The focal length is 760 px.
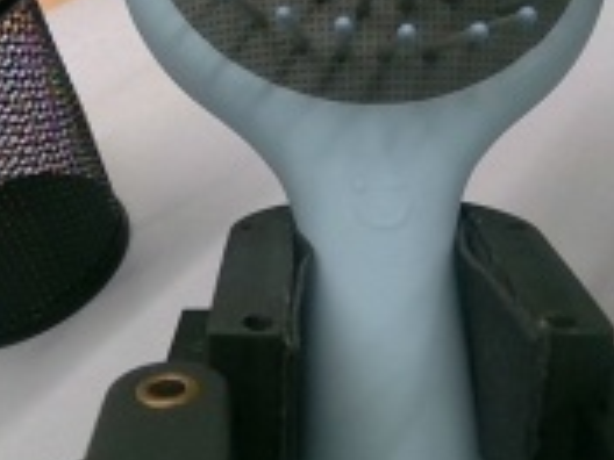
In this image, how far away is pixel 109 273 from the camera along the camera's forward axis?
9.80 inches

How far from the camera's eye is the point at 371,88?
8.9 centimetres

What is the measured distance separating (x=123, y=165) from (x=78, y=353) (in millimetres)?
95

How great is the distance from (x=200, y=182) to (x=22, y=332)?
85mm

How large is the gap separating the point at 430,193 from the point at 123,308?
16.8cm

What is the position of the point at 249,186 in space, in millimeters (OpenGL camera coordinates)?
(-21, 16, -276)

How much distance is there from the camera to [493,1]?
9.0cm

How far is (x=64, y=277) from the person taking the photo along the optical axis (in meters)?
0.235

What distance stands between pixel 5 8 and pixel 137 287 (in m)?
0.095

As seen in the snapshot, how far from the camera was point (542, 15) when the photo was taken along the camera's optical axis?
9.1 centimetres

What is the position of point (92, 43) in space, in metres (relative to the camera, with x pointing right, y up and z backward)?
(-0.111, 0.097, -0.391)

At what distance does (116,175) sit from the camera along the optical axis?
11.63 inches

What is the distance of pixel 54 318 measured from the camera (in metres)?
0.236

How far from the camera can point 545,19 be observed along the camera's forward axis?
0.091 m

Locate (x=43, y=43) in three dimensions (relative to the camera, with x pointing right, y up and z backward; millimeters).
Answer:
(-74, 52, -211)

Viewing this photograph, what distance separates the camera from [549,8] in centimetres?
9.1
